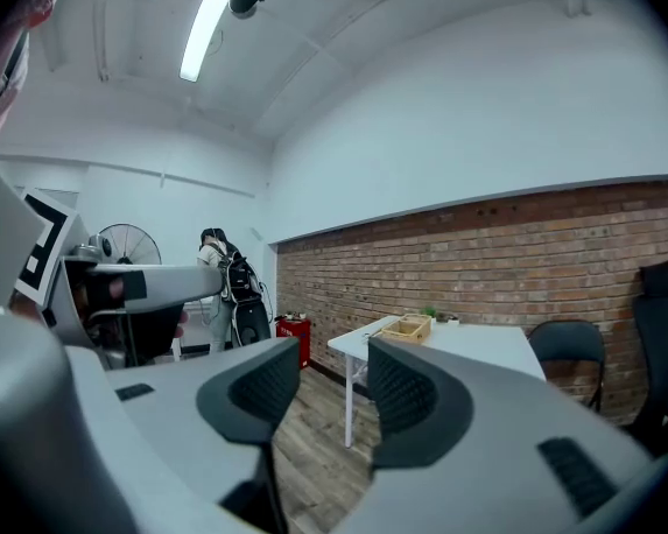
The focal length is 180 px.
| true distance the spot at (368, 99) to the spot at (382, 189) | 0.92 meters |
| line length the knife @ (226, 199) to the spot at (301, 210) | No knife visible |
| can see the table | Yes |
